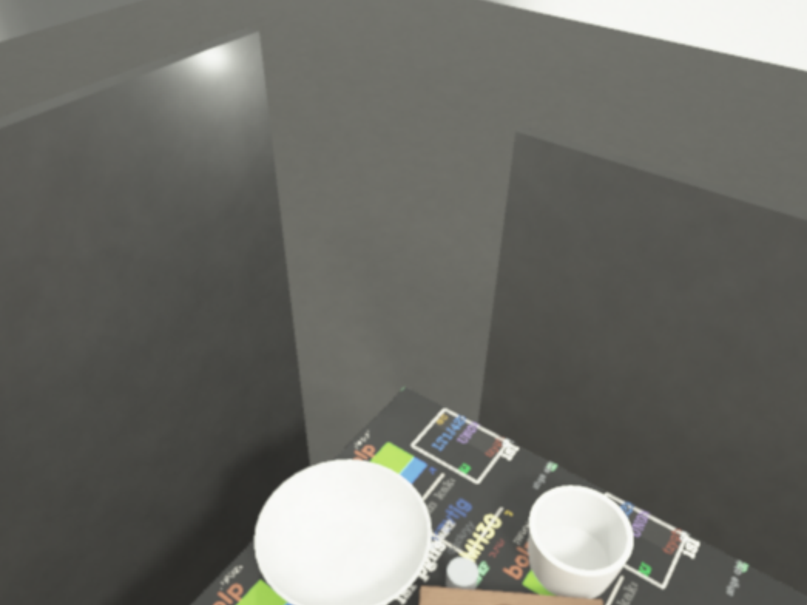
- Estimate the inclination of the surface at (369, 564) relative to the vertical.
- 90 degrees
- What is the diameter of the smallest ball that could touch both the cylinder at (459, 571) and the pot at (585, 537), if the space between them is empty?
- 59 millimeters
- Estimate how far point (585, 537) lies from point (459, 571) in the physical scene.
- 158 millimeters
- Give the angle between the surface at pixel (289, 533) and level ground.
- 39 degrees
